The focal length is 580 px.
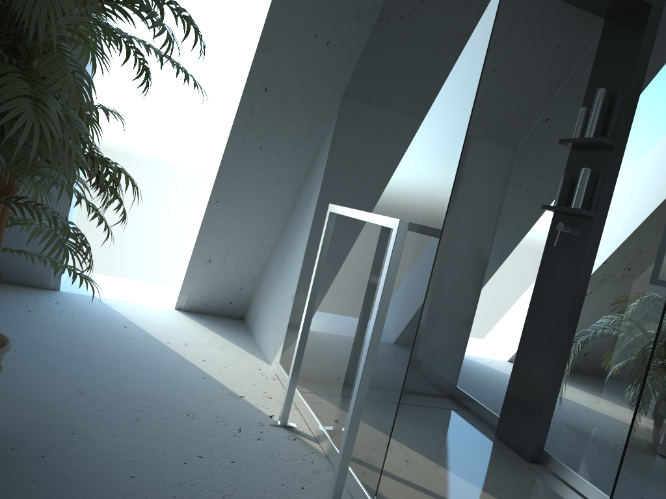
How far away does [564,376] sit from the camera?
2411mm

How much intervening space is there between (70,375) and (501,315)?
1971 mm

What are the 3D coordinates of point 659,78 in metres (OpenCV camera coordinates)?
(1.28, -0.67, 2.26)

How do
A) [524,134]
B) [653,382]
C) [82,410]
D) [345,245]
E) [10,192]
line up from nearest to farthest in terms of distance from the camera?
1. [653,382]
2. [10,192]
3. [82,410]
4. [345,245]
5. [524,134]

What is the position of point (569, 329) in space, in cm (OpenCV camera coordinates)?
(98, 33, 239)

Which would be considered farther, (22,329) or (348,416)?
(22,329)

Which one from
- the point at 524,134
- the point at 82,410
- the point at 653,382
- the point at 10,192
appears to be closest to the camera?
the point at 653,382

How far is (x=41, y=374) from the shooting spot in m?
2.14

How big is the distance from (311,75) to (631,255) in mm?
1538

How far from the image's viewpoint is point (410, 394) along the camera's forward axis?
3.03 m

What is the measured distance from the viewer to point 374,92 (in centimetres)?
230

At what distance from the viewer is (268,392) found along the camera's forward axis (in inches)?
99.0

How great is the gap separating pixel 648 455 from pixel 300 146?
196cm

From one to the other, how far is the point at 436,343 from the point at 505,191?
88 centimetres

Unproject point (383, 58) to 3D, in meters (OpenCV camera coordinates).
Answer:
(0.20, -0.76, 2.28)

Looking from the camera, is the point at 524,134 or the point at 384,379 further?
the point at 524,134

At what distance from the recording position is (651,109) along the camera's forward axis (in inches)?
89.2

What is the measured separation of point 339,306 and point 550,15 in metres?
1.59

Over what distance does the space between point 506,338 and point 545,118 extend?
3.64 feet

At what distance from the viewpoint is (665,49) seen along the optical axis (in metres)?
2.26

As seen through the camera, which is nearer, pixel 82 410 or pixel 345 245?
pixel 82 410

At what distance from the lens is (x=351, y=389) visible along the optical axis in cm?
194

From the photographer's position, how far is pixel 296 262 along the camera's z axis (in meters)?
2.85
